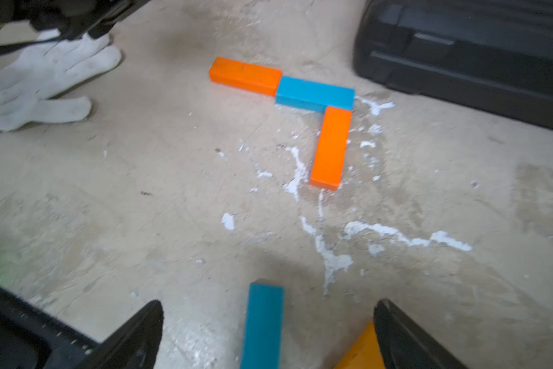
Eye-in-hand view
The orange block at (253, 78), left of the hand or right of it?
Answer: It's left for the orange block at (253, 78).
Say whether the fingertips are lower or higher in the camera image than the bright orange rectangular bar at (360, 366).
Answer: In the camera image, the fingertips appear higher than the bright orange rectangular bar at (360, 366).
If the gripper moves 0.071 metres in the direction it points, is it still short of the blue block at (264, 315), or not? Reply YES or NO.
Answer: NO.
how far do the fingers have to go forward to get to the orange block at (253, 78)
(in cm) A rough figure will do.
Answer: 23 centimetres more.
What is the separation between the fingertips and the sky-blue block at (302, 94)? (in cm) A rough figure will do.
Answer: roughly 22 centimetres
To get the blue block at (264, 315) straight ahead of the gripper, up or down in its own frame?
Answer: Move the gripper down.
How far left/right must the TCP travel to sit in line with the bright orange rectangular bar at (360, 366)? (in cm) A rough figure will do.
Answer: Something like 7 centimetres to the right.
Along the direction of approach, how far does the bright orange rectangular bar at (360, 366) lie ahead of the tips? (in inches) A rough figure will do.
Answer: 1 inch along the approach axis.
